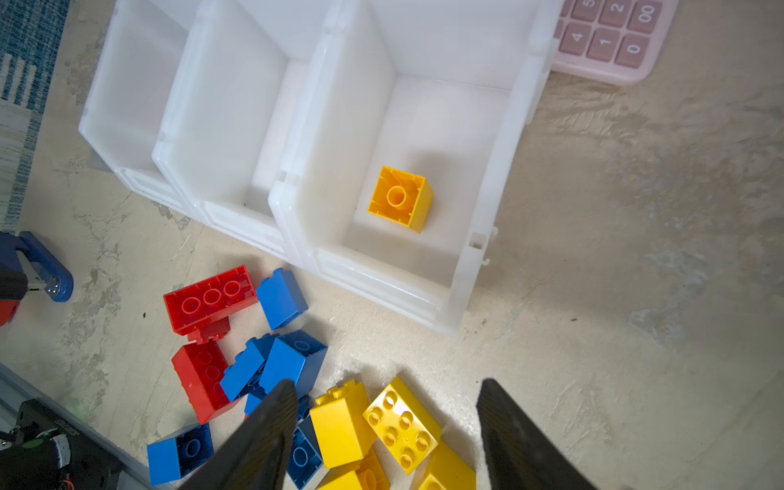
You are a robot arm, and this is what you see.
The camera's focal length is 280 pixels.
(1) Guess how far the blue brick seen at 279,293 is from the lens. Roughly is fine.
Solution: 241 mm
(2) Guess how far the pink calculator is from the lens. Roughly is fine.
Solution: 175 mm
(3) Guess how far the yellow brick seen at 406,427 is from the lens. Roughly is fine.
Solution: 191 mm
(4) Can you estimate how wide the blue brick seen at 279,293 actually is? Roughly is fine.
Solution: 36 mm
